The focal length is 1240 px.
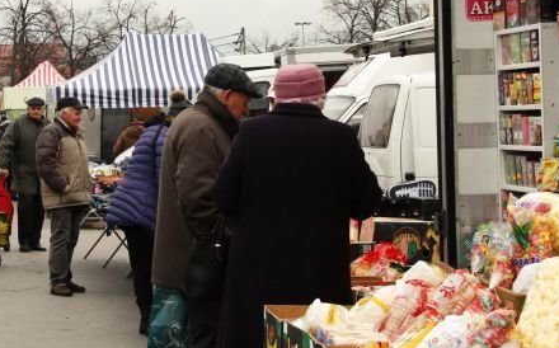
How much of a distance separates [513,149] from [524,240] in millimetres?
2369

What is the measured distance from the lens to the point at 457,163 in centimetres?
746

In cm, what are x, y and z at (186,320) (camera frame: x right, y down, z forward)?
(-54, 86, 720)

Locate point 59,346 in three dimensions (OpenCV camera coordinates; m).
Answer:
(-1.78, 1.39, 9.93)

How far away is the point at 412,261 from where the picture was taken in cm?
775

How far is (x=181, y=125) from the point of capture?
6.67 metres

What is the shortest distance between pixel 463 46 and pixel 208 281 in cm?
237

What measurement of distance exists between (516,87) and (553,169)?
0.78 m

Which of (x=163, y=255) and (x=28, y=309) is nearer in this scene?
(x=163, y=255)

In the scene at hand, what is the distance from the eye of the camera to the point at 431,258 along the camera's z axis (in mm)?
7724

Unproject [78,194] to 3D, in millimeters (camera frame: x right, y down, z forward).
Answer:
(-2082, 217, 12745)

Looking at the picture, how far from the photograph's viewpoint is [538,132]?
23.8 feet

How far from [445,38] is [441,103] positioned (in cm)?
39

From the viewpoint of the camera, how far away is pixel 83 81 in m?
18.1

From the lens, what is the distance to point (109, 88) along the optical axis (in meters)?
18.0

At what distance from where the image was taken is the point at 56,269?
42.2 feet

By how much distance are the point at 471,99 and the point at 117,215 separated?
283 centimetres

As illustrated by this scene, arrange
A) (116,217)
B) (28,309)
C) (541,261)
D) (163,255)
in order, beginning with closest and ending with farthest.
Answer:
(541,261) → (163,255) → (116,217) → (28,309)

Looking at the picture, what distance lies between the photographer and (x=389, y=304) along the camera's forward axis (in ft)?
16.5

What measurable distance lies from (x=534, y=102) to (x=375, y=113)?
678 centimetres

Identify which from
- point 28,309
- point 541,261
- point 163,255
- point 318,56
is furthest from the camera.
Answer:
point 318,56

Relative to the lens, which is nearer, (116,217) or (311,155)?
(311,155)

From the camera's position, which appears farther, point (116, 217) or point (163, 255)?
point (116, 217)
